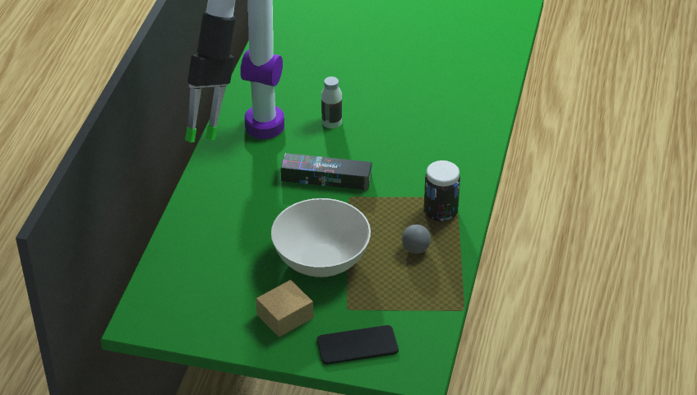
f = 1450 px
| depth of the jar @ column 441, row 191 | 2.83 metres |
| nearer item, the spot at pixel column 588, row 169 vs the phone @ column 357, row 344 | the phone @ column 357, row 344 |
| direct distance the spot at pixel column 279, row 24–the phone @ column 357, row 344 | 1.02 metres |
| 3D distance between the jar @ column 441, row 191 and the bottle @ column 331, row 104 | 0.37 metres |
| the bottle @ column 331, row 104 z-depth | 3.07 metres |
| the spot at pixel column 557, row 132 depth estimate | 4.35 metres |
| the ball @ column 416, row 239 distance from lens | 2.79 metres |
